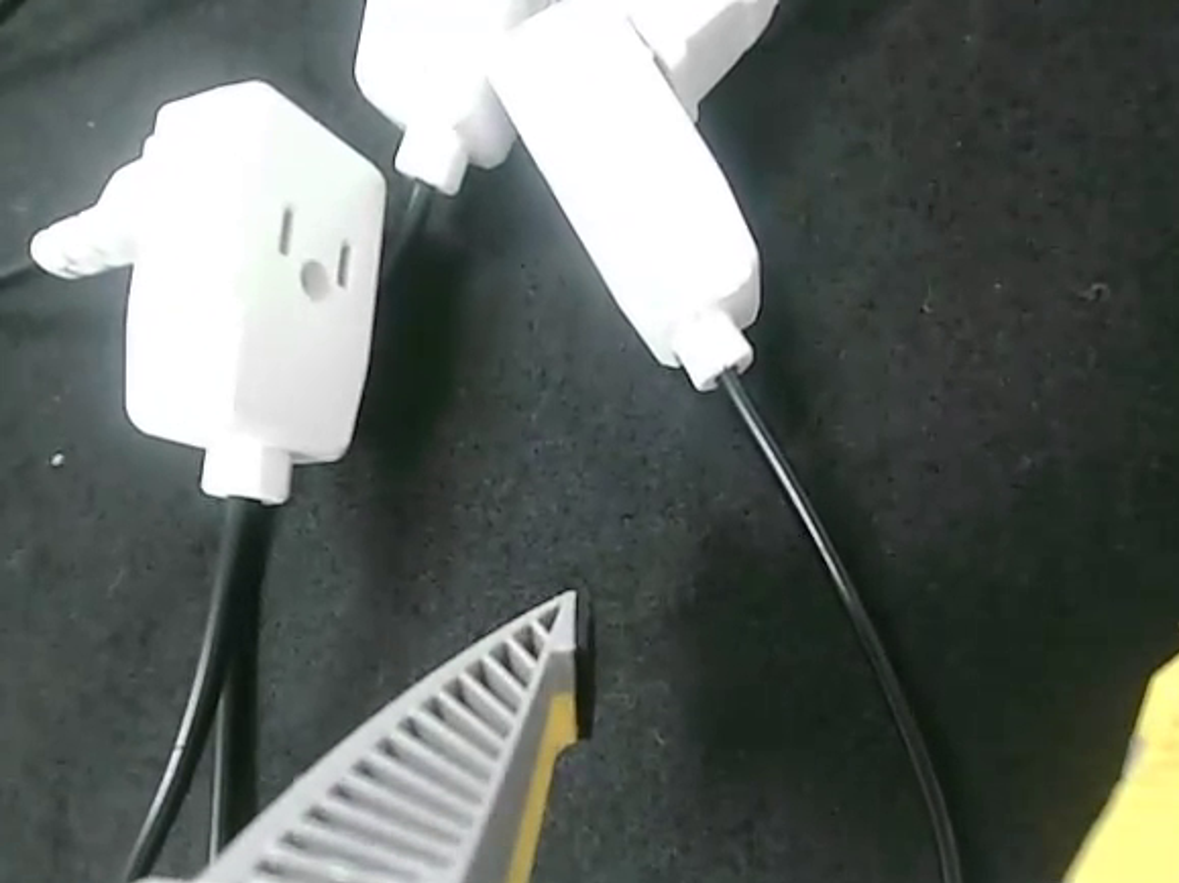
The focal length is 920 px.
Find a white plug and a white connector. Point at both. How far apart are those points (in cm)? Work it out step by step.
White plug: at (247, 214), depth ~ 12.6 cm
White connector: at (626, 163), depth ~ 12.9 cm
Difference across the image ~ 5.2 cm
Depth difference = 12.9 - 12.6 = 0.3 cm
Total distance = sqrt(difference across the image**2 + depth difference**2) = sqrt(5.2**2 + 0.3**2) = 5.2 cm
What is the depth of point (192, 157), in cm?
12.7
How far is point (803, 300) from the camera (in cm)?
14.7
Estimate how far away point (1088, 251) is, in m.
0.140
